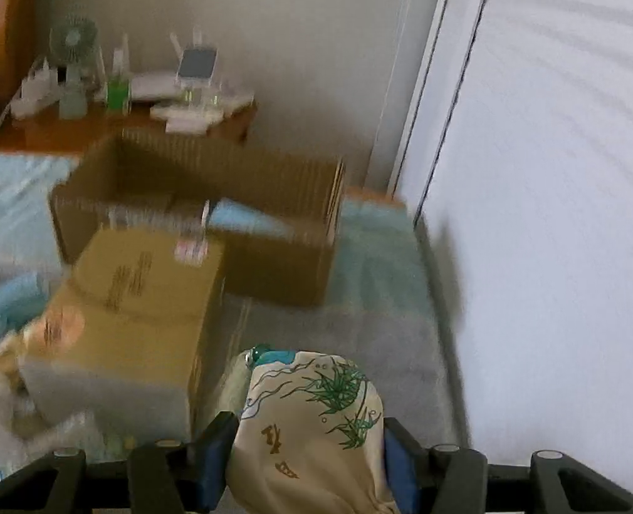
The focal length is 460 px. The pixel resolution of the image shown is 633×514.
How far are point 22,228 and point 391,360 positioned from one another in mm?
367

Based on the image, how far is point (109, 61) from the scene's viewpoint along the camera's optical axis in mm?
953

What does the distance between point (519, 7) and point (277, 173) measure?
0.272 metres

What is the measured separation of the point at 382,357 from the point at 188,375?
0.153m

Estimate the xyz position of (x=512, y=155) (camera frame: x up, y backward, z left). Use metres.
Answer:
(0.078, -0.320, -0.145)

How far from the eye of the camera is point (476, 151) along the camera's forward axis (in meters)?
0.406

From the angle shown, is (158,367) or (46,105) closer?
(158,367)

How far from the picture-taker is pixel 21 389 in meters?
0.249

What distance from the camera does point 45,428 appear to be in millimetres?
231

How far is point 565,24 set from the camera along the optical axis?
0.250 m

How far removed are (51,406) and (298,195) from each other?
0.295m

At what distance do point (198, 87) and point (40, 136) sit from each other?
12.20 inches

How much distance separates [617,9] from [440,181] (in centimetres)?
33.3

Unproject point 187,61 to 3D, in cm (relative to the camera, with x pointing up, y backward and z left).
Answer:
(36.5, -78.2, 23.2)

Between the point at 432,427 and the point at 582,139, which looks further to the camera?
the point at 432,427

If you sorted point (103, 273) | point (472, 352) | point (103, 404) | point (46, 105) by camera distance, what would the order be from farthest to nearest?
point (46, 105)
point (472, 352)
point (103, 273)
point (103, 404)

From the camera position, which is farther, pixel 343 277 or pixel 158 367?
pixel 343 277

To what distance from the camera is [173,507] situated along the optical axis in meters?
0.065

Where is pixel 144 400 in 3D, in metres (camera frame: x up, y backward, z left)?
(-0.071, -0.216, 0.087)

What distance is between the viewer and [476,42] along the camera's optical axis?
17.75 inches

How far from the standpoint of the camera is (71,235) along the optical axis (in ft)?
1.101

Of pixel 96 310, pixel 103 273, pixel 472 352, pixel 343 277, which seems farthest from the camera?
pixel 343 277

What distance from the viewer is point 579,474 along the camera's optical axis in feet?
0.237
